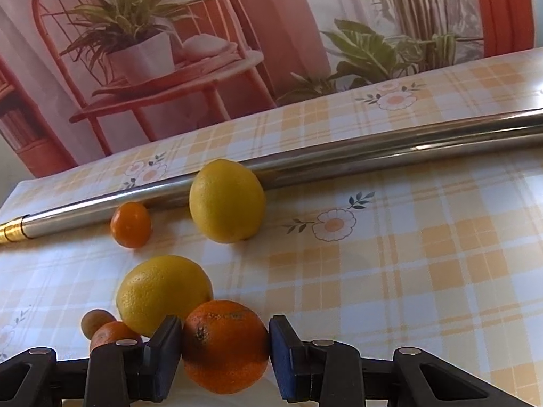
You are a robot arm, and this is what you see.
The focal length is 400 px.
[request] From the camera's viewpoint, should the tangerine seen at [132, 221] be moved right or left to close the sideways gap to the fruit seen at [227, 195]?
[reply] Right
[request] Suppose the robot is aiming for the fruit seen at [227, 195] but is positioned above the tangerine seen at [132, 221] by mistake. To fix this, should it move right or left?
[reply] Right
